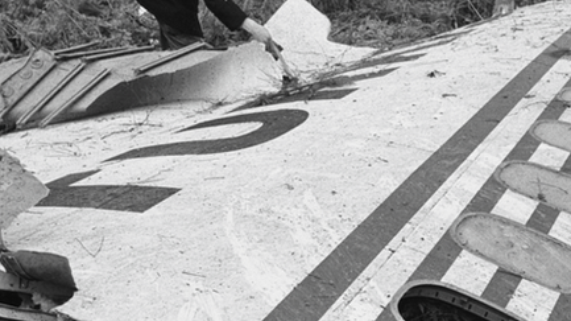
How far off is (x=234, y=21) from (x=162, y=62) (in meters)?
0.62

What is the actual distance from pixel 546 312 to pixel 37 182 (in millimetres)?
1736

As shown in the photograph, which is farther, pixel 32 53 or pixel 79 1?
pixel 79 1

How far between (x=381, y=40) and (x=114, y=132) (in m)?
3.36

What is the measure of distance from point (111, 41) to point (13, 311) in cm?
444

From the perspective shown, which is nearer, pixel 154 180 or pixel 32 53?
pixel 154 180

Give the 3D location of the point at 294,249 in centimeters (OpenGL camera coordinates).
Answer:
(3, -31, -259)

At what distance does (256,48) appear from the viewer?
5299 millimetres

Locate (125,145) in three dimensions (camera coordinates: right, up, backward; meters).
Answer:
(-0.90, 0.09, -4.22)

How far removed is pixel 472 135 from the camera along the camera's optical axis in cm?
351

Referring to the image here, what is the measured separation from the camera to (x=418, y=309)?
251 centimetres

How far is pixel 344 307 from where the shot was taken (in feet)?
7.67

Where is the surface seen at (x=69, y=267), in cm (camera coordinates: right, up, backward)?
(-65, -32, -228)

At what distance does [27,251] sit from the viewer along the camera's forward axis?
232 centimetres

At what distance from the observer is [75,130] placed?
465 cm

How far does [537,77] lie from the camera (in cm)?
429

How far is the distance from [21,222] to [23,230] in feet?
0.25

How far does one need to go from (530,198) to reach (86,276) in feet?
5.85

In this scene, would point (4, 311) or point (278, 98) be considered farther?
point (278, 98)

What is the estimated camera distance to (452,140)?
3.44m

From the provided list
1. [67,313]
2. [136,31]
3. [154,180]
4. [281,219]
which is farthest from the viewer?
[136,31]

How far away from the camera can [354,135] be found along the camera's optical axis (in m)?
3.50

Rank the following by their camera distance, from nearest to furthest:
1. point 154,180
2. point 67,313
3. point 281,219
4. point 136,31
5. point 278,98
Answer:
point 67,313, point 281,219, point 154,180, point 278,98, point 136,31
